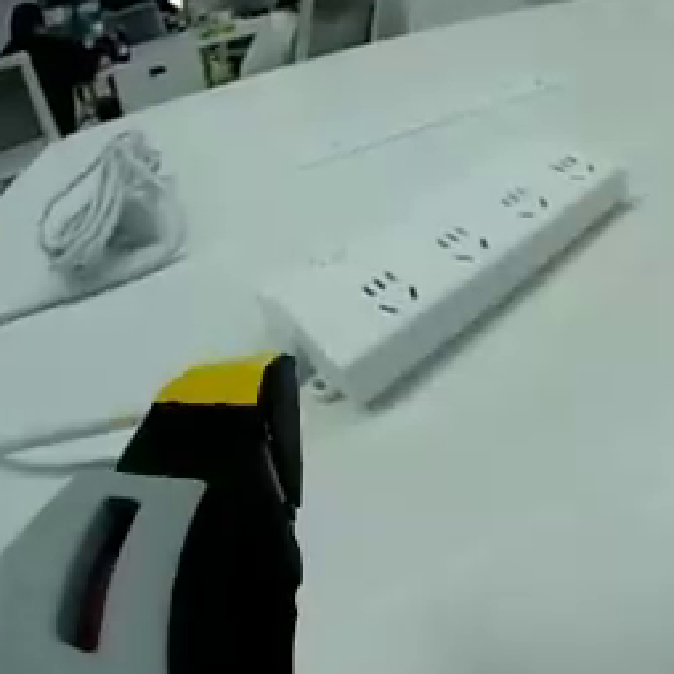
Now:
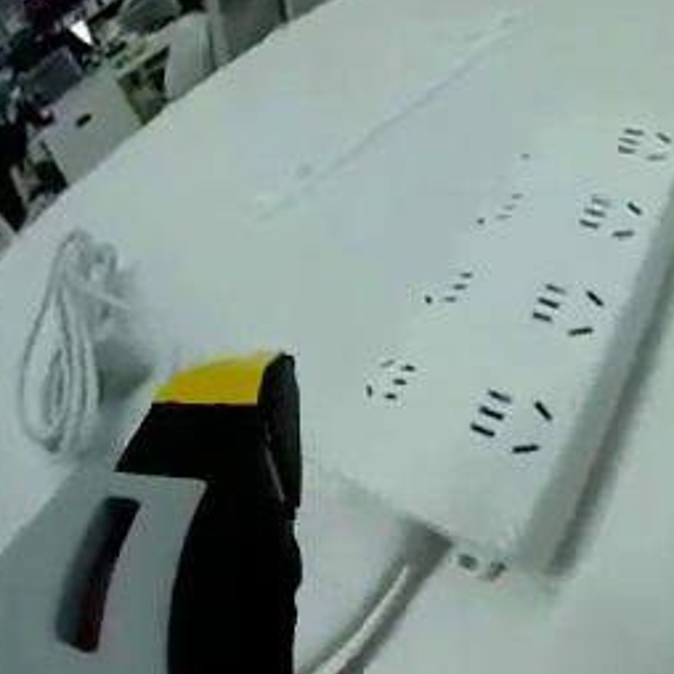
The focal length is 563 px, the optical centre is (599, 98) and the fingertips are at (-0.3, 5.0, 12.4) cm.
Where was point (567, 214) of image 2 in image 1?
[494, 194]
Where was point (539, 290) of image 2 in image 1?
[449, 229]
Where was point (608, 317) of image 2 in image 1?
[488, 256]
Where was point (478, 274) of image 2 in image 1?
[416, 217]
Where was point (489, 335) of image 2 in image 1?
[403, 246]
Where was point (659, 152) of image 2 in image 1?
[581, 175]
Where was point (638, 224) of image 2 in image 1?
[540, 212]
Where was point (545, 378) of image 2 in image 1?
[426, 275]
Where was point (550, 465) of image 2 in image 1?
[401, 323]
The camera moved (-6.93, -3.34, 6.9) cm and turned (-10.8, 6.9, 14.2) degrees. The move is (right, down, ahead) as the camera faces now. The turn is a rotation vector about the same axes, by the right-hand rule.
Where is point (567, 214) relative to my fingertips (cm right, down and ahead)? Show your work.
Match in image 1: (494, 194)
Lens distortion: small
Without the rotation = (494, 194) rotated by (10.8, -6.9, -14.2) degrees = (439, 120)
Parallax in x = 439 - 567 = -128 px
Pixels from centre = 439 - 599 = -160 px
Depth = (focal length * move right - pixels from centre * move ahead) / parallax = (563 * (-6.93) - (-160) * 6.9) / (-128) = (-3901.59 - (-1104)) / (-128) = -2797.59 / (-128) = 21.9 cm
Right of the camera = (x - centre x) * depth / focal length = (567 - 599) * 21.9 / 563 = -1.2 cm
Down from the camera = (y - centre y) * depth / focal length = (214 - 98) * 21.9 / 563 = 4.5 cm
Offset = (right, down, depth) - fingertips = (-1.2, 4.5, 21.9) - (-0.3, 5.0, 12.4) = (-0.9, -0.5, 9.5) cm
Is that point where the fingertips would close? no
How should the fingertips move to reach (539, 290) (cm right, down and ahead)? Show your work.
Match in image 1: (449, 229)
Lens distortion: small
Without the rotation = (449, 229) rotated by (10.8, -6.9, -14.2) degrees = (405, 165)
Parallax in x = 405 - 539 = -134 px
Pixels from centre = 405 - 599 = -194 px
Depth = (focal length * move right - pixels from centre * move ahead) / parallax = (563 * (-6.93) - (-194) * 6.9) / (-134) = (-3901.59 - (-1338.6)) / (-134) = -2562.99 / (-134) = 19.1 cm
Right of the camera ≈ -2.1 cm
Down from the camera ≈ 6.8 cm
Offset = (right, down, depth) - fingertips = (-2.1, 6.8, 19.1) - (-0.3, 5.0, 12.4) = (-1.8, 1.8, 6.7) cm
Is that point where the fingertips would close? no
